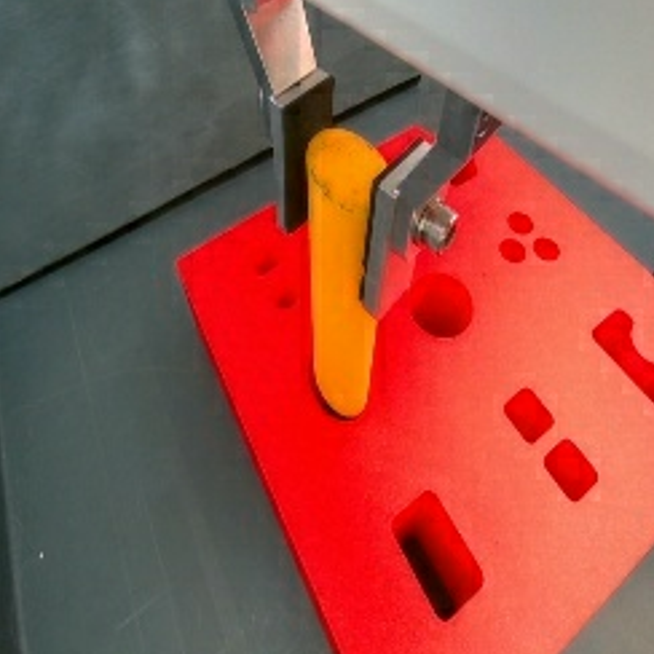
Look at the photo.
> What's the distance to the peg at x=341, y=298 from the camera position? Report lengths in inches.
6.0 in
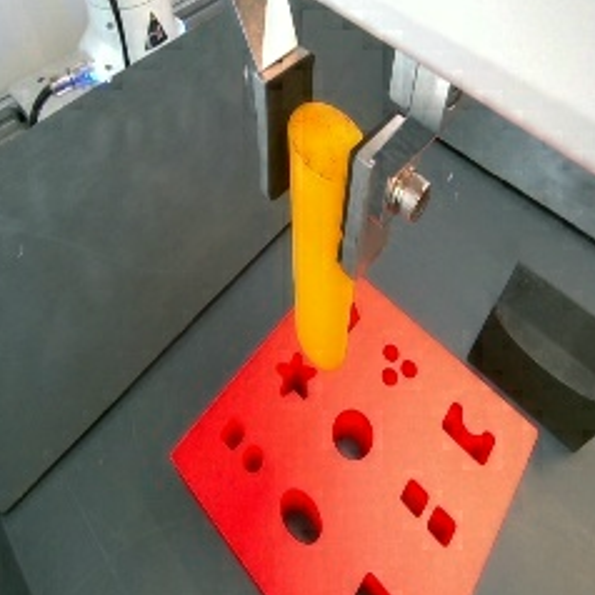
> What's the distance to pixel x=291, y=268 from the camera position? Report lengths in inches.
19.4 in
